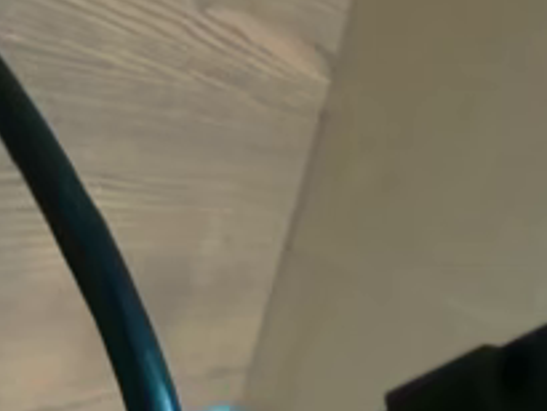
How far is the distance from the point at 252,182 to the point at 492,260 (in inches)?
10.16

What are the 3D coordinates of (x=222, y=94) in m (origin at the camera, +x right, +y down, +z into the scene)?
(-0.051, -0.107, 0.833)

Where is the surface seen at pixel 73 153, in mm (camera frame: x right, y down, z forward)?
(-162, -42, 687)

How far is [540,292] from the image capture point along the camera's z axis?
0.883 m

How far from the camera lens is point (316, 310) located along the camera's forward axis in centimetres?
101.2

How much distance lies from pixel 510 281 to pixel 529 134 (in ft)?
0.487

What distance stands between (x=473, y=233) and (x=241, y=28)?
1.059ft

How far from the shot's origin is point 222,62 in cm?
81.7

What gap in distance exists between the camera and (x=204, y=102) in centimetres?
81.1

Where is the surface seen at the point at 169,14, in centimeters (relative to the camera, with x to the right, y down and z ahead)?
(-9.1, -16.4, 73.4)

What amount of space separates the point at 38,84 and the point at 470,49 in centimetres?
48.5

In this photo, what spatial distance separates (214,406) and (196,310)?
6.17 inches

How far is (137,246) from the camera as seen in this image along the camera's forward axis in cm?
79.6

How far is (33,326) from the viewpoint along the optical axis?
2.331 feet

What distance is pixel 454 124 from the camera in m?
0.933

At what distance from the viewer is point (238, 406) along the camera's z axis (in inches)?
41.47

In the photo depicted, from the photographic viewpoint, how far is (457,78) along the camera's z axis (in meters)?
0.932

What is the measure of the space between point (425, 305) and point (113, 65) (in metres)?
0.442
